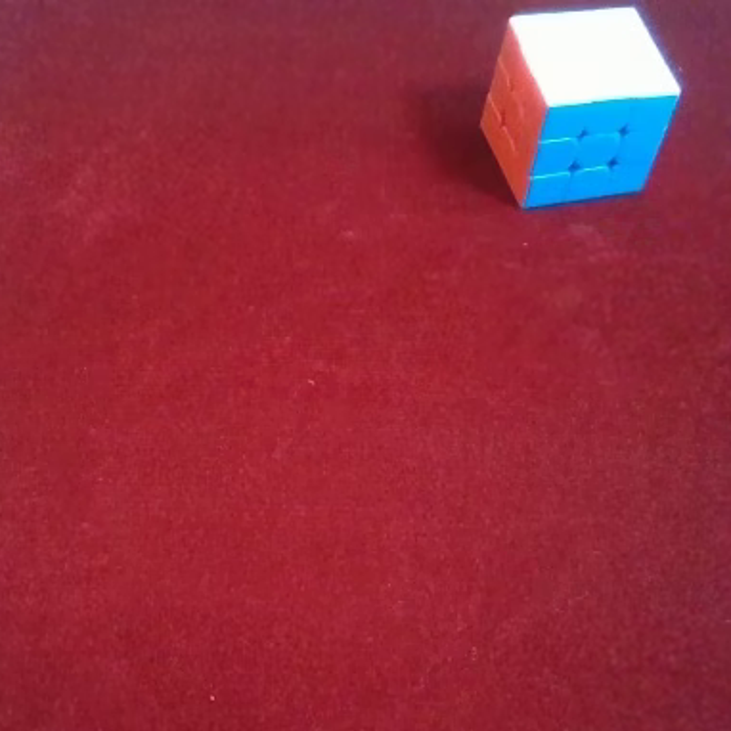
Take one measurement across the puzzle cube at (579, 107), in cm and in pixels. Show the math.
True size: about 8.1 cm
Edges: (486, 113), (677, 101)
Size in the image = sqrt((677 - 486)^2 + (113 - 101)^2) = 191 px
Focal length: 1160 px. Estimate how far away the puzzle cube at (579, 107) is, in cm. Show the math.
Distance from the camera = focal length * true size / size in the image = 1160 * 8.1 / 191 = 49.2 cm
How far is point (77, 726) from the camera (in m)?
0.372
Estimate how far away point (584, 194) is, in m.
0.507
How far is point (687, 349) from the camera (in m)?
0.467
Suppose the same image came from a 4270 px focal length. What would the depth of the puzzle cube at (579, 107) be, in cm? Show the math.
Distance from the camera = focal length * true size / size in the image = 4270 * 8.1 / 191 = 181.1 cm
